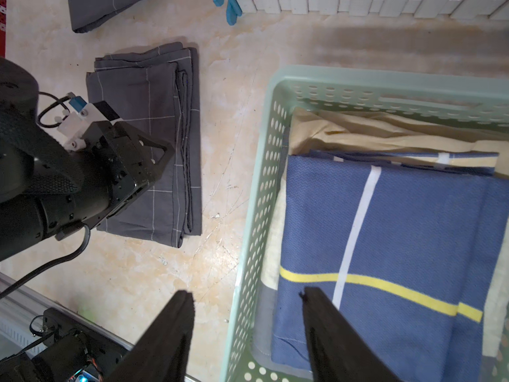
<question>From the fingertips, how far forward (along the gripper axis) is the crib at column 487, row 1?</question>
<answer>Looks like 0.170 m.</answer>
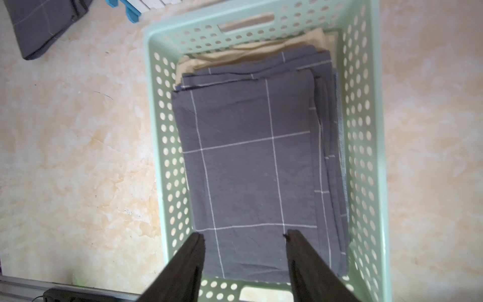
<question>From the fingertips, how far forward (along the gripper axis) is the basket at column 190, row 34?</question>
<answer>Looks like 0.185 m.</answer>
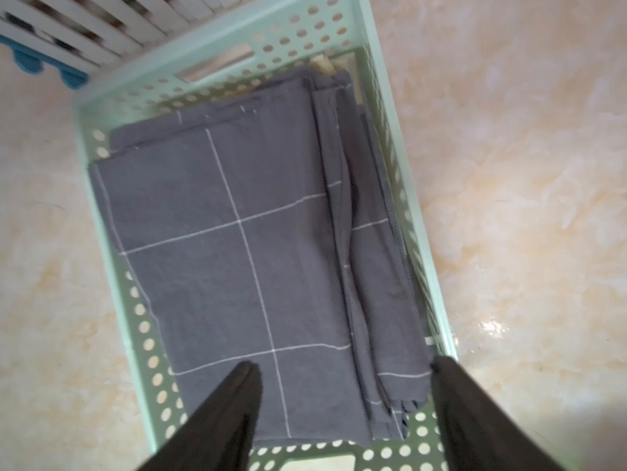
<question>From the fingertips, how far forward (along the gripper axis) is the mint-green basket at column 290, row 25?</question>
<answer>Looks like 0.180 m.</answer>
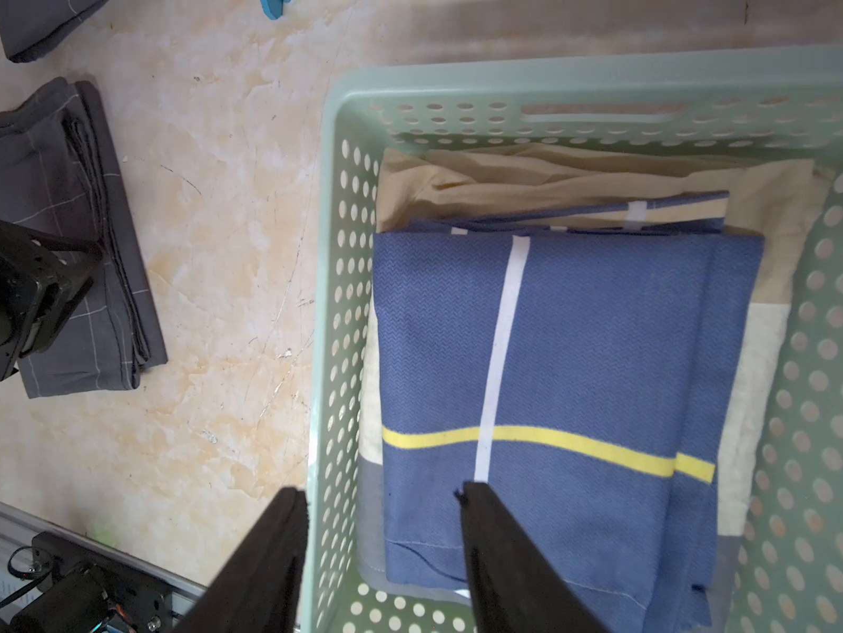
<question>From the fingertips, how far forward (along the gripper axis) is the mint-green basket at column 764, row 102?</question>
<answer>Looks like 0.099 m.</answer>
